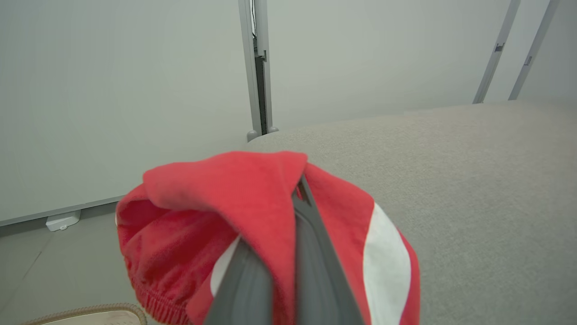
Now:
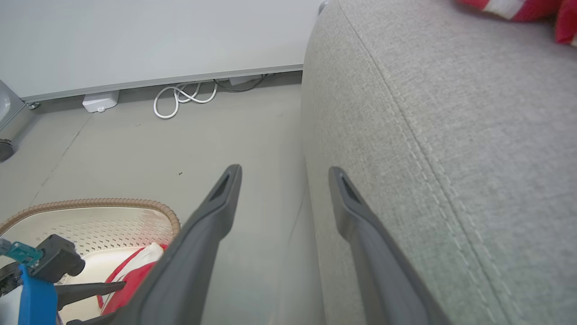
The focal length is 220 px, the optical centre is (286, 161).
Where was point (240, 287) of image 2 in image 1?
out of view
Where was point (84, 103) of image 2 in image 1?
[48, 223]
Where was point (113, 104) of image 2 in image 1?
[75, 221]
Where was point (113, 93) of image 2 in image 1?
[75, 212]
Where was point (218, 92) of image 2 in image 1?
hidden
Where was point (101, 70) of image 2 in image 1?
[69, 194]
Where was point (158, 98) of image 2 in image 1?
hidden
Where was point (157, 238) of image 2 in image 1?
out of view
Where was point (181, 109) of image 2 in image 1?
hidden
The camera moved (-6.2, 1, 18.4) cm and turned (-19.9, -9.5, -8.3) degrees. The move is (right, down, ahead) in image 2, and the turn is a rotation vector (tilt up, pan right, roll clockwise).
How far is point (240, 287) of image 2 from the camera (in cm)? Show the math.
In image 1: out of view, so can't triangulate
Estimated depth ~ 37.1 cm
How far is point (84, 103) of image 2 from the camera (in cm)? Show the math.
In image 1: (48, 223)
Lens distortion: too large to triangulate
Estimated depth ~ 65.4 cm
